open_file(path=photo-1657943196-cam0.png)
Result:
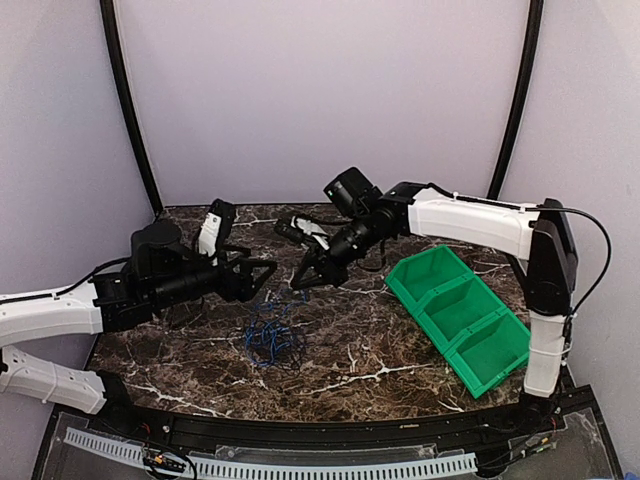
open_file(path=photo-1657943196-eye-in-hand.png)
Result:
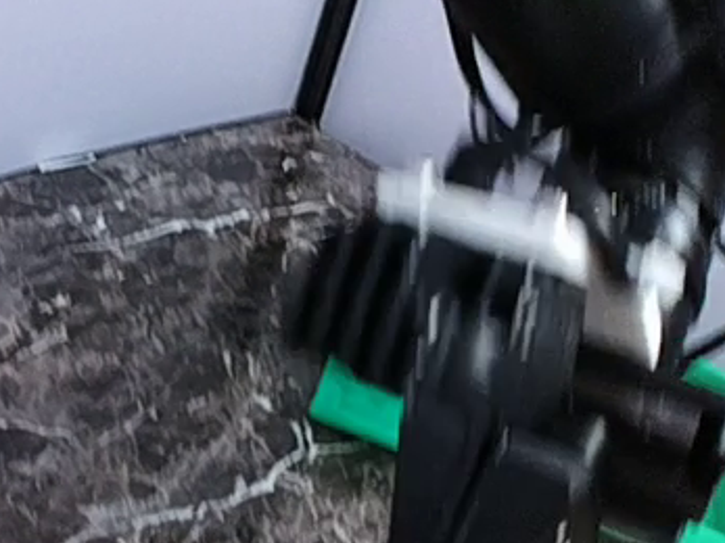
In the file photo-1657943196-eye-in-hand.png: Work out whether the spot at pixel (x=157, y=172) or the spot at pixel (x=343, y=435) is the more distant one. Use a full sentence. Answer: Between the spot at pixel (x=157, y=172) and the spot at pixel (x=343, y=435), the more distant from the lens is the spot at pixel (x=157, y=172).
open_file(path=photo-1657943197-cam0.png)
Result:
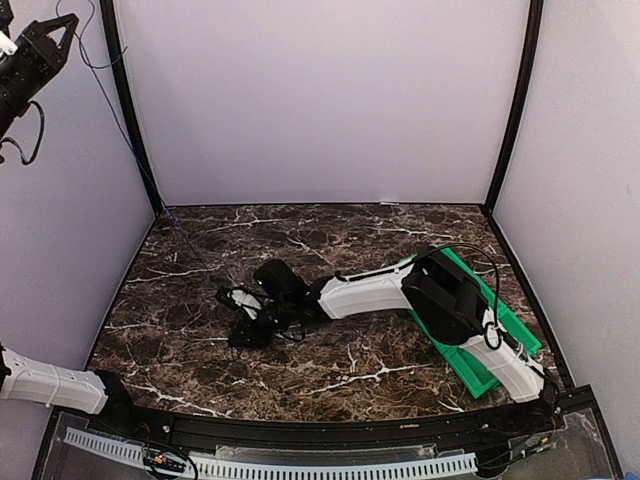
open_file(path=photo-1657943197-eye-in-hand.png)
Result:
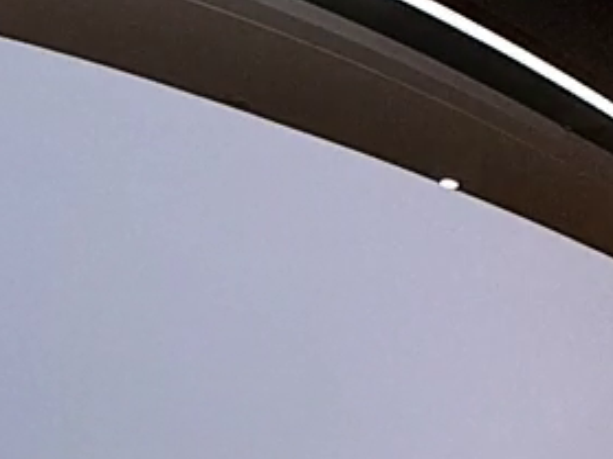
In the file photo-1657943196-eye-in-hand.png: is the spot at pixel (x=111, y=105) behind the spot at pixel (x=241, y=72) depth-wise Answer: no
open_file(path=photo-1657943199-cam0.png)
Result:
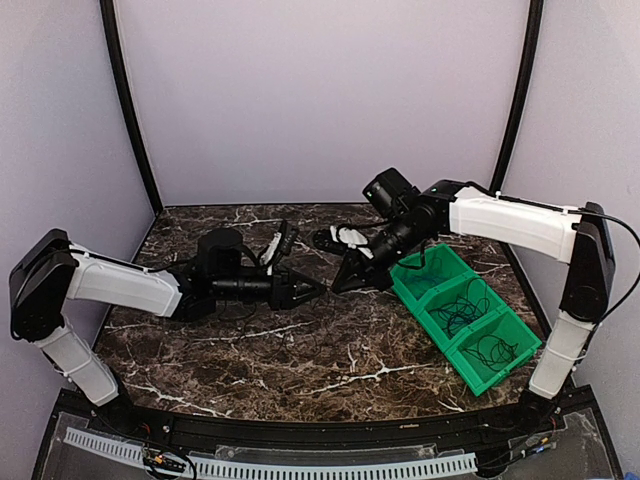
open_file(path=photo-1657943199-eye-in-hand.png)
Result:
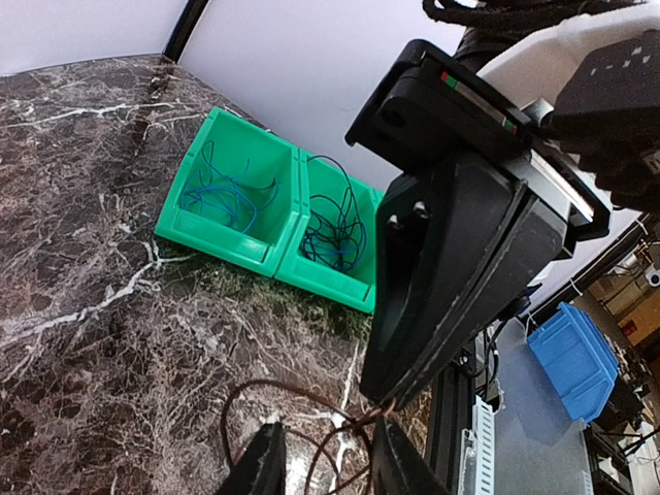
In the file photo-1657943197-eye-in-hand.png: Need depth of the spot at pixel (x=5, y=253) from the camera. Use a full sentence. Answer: By my estimate, the spot at pixel (x=5, y=253) is 58.8 cm from the camera.
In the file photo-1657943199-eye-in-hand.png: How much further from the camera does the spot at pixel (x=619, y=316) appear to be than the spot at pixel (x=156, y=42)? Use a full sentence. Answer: Seen from the camera, the spot at pixel (x=619, y=316) lies further off than the spot at pixel (x=156, y=42) by about 330.4 cm.
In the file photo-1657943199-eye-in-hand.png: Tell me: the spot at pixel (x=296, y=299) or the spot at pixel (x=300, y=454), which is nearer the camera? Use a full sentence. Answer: Of the spot at pixel (x=296, y=299) and the spot at pixel (x=300, y=454), nearest the camera position is the spot at pixel (x=300, y=454).
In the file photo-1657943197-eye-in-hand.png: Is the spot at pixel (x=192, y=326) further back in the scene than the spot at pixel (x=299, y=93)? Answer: no
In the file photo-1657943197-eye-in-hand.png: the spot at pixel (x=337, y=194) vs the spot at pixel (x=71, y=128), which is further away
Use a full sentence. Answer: Ranking the spot at pixel (x=337, y=194) and the spot at pixel (x=71, y=128) by depth, the farther comes out as the spot at pixel (x=337, y=194).
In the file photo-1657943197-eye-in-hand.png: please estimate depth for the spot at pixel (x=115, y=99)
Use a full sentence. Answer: Looking through the camera, the spot at pixel (x=115, y=99) is about 63.8 cm away.
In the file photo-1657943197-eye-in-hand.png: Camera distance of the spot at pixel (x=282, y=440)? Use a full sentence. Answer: The depth of the spot at pixel (x=282, y=440) is 69.4 cm.
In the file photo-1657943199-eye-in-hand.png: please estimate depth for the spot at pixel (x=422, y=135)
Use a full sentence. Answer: In camera coordinates, the spot at pixel (x=422, y=135) has a depth of 9.8 cm.
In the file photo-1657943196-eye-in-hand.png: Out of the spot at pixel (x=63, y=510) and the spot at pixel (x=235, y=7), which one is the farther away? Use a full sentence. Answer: Between the spot at pixel (x=63, y=510) and the spot at pixel (x=235, y=7), the object deeper in the scene is the spot at pixel (x=235, y=7).
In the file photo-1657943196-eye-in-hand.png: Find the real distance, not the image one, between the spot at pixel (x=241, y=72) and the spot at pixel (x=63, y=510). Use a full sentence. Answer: The estimated distance from the spot at pixel (x=63, y=510) to the spot at pixel (x=241, y=72) is 59.9 cm.
